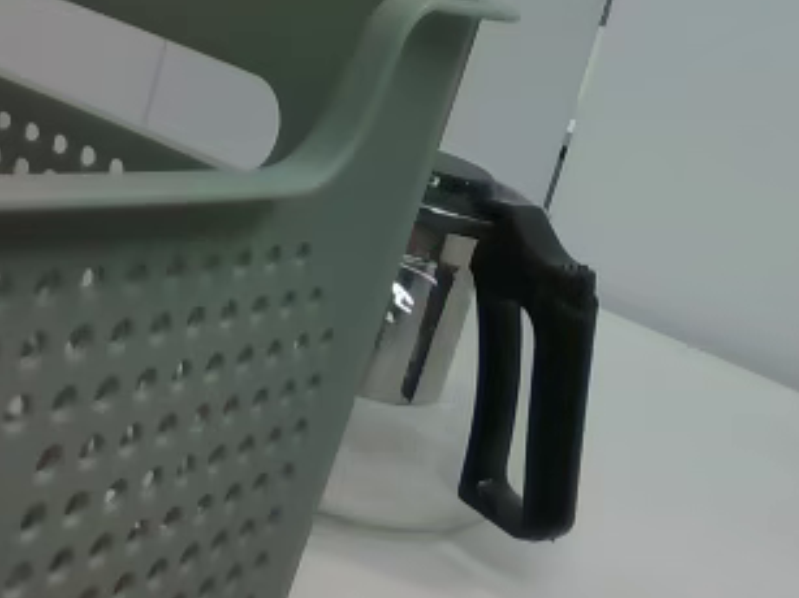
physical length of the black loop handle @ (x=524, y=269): 4.3 in
